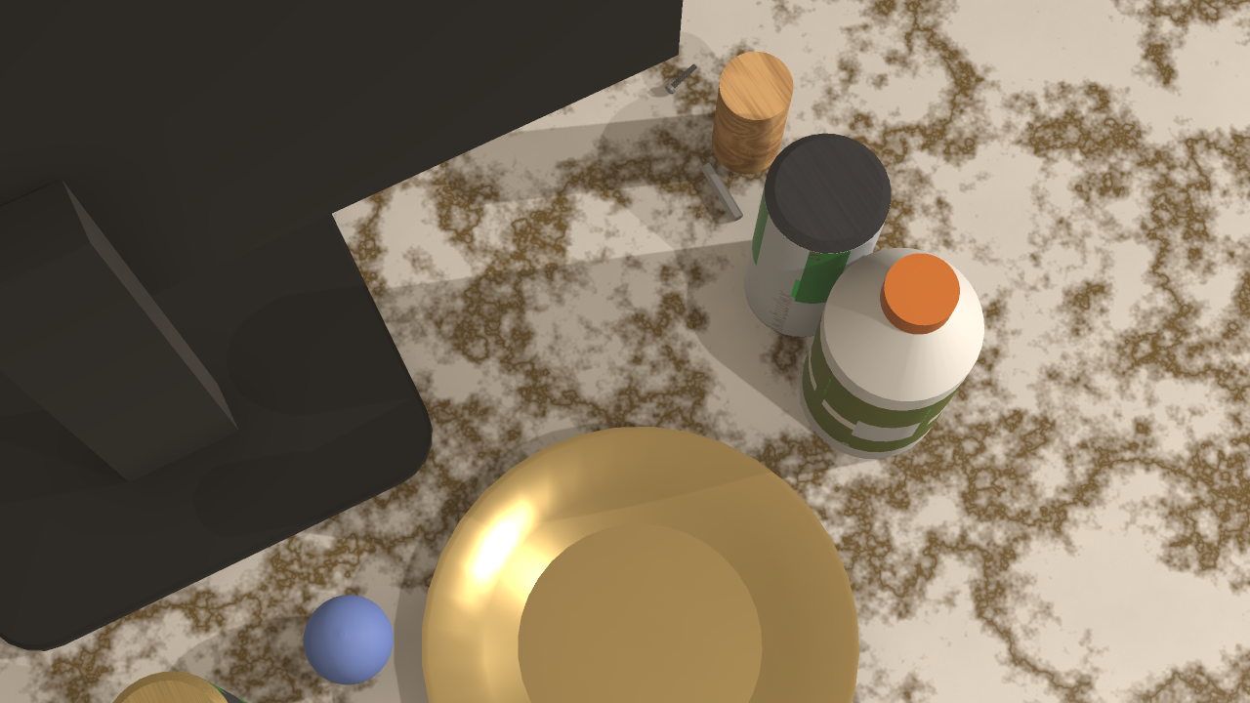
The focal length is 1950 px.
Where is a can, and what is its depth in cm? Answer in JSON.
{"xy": [812, 227], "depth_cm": 80.4}
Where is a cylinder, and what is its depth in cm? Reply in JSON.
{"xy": [751, 111], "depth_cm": 88.8}
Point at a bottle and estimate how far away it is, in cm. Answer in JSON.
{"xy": [890, 351], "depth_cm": 79.3}
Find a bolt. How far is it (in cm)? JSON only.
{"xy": [679, 80], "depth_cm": 96.2}
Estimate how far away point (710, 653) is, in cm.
88.6
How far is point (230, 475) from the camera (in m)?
0.900
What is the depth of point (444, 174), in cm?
95.2
